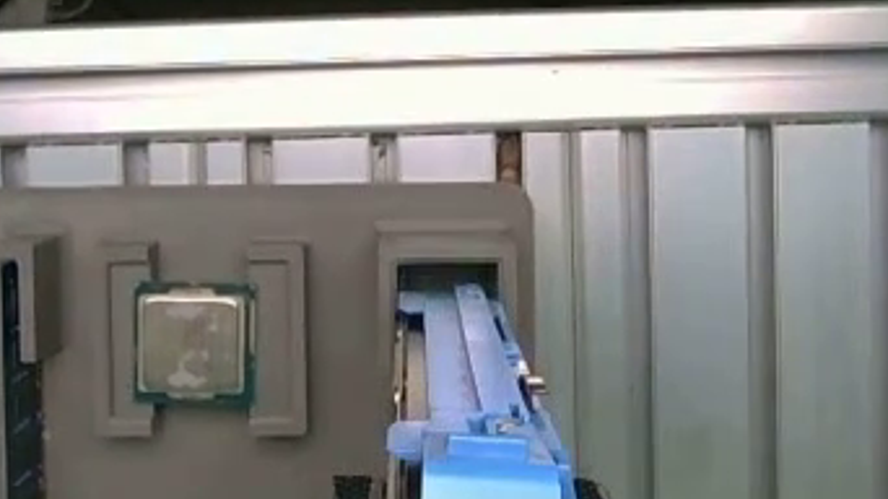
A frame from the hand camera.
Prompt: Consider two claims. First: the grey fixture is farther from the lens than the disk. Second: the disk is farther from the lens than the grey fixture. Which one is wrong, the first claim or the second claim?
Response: the second claim

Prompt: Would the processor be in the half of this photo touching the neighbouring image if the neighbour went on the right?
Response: no

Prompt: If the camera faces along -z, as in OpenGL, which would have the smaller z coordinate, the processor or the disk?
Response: the processor

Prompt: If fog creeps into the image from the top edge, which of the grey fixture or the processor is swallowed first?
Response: the grey fixture

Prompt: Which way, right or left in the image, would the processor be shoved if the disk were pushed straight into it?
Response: left

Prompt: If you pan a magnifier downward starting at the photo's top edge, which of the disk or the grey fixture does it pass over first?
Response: the grey fixture

